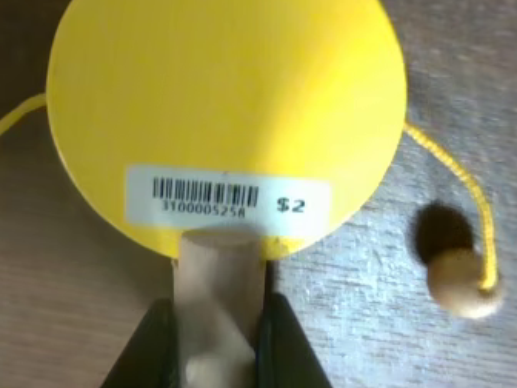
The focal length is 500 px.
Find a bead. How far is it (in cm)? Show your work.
Location: (471, 302)
Edges: (439, 256), (487, 316)
Apparent size = sqrt((487 - 439)**2 + (316 - 256)**2) = 77 px
Physical size ~ 1.4 cm
Distance = focal length * physical size / apparent size = 500 * 1.4 / 77 = 9.1 cm
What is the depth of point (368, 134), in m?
0.070
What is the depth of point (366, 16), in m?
0.065
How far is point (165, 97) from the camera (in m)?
0.070
